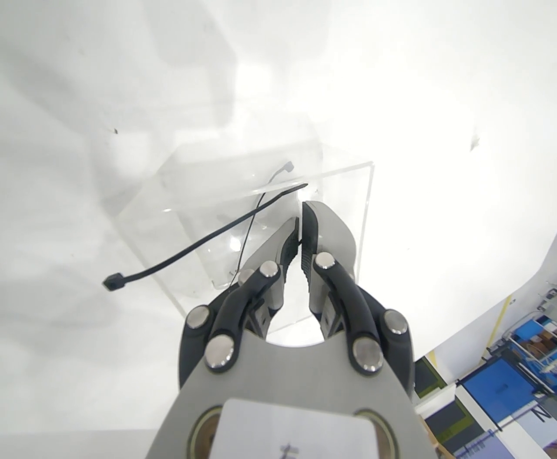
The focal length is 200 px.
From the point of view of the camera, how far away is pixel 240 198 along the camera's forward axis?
11.3 centimetres

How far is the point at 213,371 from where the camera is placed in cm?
5.3

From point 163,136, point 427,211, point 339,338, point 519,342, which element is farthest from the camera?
point 519,342

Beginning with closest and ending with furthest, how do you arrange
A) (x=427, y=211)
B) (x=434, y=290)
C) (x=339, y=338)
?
(x=339, y=338)
(x=427, y=211)
(x=434, y=290)

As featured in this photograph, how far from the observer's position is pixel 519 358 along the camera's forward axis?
3.564 metres

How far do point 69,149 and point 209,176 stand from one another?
0.172ft

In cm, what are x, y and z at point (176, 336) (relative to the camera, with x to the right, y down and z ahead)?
(-9.3, 9.6, 15.2)

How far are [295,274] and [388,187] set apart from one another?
0.101 meters

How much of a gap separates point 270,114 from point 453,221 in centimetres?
21.3

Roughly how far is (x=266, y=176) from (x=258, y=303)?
0.219 ft

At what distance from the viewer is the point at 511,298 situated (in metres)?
2.953

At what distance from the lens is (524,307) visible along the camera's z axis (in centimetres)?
343.5

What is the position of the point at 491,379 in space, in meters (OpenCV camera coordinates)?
(3.730, 3.128, 3.665)

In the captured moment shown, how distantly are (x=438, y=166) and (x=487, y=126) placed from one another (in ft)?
0.150

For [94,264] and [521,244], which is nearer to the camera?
[94,264]

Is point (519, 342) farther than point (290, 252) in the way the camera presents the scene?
Yes

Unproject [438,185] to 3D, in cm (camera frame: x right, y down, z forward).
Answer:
(12.3, -2.5, 16.6)

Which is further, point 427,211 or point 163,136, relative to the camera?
point 427,211

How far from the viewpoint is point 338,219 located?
0.105m

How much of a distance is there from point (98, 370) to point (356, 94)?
25.7 centimetres

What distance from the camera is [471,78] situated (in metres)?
0.123

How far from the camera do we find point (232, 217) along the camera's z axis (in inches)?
4.61

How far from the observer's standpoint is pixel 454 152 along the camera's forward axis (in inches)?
5.99
